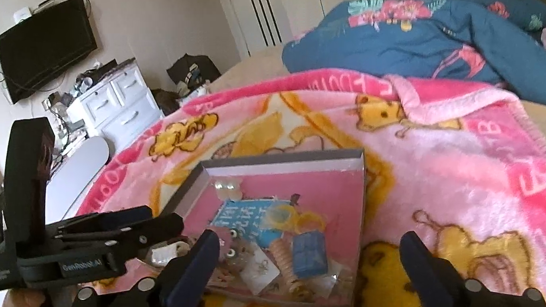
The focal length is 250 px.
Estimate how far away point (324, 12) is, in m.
2.219
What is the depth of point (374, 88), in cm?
49.6
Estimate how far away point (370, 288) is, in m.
0.224
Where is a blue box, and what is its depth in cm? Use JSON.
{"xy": [310, 253], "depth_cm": 22.0}
